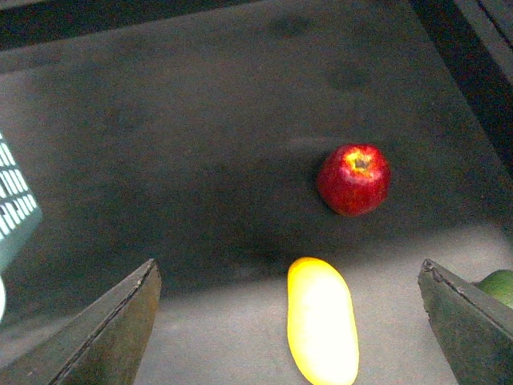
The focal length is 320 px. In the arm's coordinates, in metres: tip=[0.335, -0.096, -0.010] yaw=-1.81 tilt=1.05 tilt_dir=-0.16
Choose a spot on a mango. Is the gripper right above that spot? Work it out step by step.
Mango: pixel (322, 321)
Spot straight below the gripper: (294, 338)
Error right in the image ≈ 0.025 m
Error up in the image ≈ 0.013 m
Image right, in the arm's axes = (cos(yaw), sin(yaw)) = (cos(-1.81), sin(-1.81)) = (-0.237, -0.972)
Image up, in the arm's axes = (-sin(yaw), cos(yaw)) = (0.972, -0.237)
Move = error right × image right + error up × image up = 0.025 × (-0.237, -0.972) + 0.013 × (0.972, -0.237) = (0.007, -0.027) m
New position = tip + move = (0.335, -0.096) + (0.007, -0.027) = (0.342, -0.123) m
Distance to move = √(0.007² + (-0.027)²) = 0.028 m
Lined up (within 0.02 m)? 0.028 ≥ 0.02, so no
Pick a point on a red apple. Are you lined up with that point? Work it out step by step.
Red apple: pixel (354, 178)
Spot straight below the gripper: (294, 338)
Error right in the image ≈ 0.063 m
Error up in the image ≈ 0.137 m
Image right, in the arm's axes = (cos(yaw), sin(yaw)) = (cos(-1.81), sin(-1.81)) = (-0.237, -0.972)
Image up, in the arm's axes = (-sin(yaw), cos(yaw)) = (0.972, -0.237)
Move = error right × image right + error up × image up = 0.063 × (-0.237, -0.972) + 0.137 × (0.972, -0.237) = (0.118, -0.094) m
New position = tip + move = (0.335, -0.096) + (0.118, -0.094) = (0.453, -0.190) m
Distance to move = √(0.118² + (-0.094)²) = 0.151 m
Lined up (within 0.02 m)? 0.151 ≥ 0.02, so no
